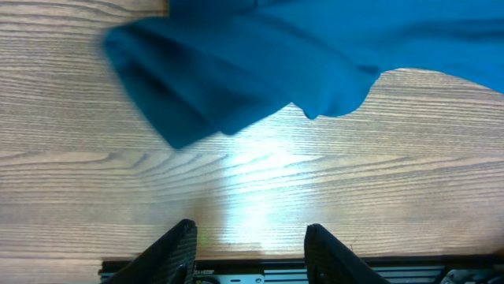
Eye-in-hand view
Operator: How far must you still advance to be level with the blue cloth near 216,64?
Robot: Approximately 18.4 cm.
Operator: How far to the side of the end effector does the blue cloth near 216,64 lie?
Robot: From here, 3.5 cm left.
